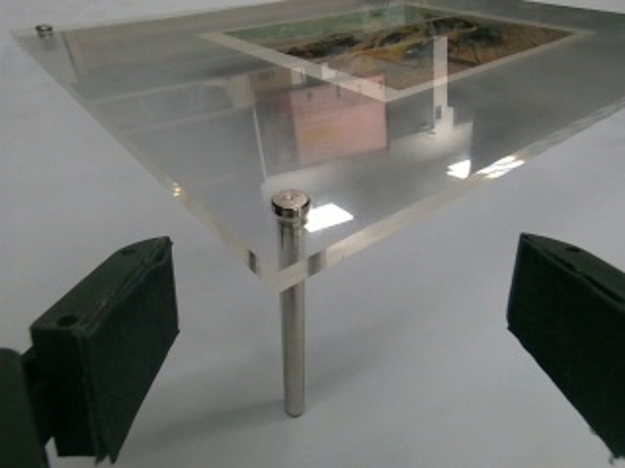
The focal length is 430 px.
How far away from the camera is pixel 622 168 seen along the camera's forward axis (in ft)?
0.827

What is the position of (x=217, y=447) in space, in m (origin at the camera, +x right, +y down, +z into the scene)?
(-0.026, 0.058, 0.114)

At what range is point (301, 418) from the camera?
12.4 cm

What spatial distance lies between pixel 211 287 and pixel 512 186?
0.163 metres

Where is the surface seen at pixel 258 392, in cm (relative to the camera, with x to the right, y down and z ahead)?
(-1.6, 4.8, 12.6)

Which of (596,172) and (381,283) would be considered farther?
(596,172)

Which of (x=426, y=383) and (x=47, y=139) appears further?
(x=47, y=139)

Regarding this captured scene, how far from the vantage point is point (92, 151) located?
0.605ft

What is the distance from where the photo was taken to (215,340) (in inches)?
5.33

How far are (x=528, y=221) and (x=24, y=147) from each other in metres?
0.231

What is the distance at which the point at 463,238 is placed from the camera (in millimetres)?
188

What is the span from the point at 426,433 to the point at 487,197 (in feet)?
0.412

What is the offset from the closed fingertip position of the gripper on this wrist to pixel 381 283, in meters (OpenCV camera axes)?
(0.020, 0.011, 0.049)

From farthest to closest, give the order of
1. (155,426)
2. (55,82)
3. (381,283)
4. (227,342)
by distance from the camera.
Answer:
(55,82), (381,283), (227,342), (155,426)

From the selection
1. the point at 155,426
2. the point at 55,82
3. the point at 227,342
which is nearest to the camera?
the point at 155,426

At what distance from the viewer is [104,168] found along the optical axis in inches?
7.02

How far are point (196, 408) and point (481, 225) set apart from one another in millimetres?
145

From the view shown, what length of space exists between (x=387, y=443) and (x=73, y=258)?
4.74 inches

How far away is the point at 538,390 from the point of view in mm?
143

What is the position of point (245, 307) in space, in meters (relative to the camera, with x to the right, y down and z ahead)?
(-0.023, 0.025, 0.146)

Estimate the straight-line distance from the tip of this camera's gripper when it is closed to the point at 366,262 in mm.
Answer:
58

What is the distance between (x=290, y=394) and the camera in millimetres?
118

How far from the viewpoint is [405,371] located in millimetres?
140

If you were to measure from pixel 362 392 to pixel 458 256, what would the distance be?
7.7 centimetres

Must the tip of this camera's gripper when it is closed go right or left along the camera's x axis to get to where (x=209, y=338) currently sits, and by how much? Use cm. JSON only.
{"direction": "left", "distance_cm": 3.9}

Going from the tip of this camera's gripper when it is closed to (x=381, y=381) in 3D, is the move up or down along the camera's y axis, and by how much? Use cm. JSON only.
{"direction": "down", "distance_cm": 4.0}

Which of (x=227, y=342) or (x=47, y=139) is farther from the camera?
(x=47, y=139)
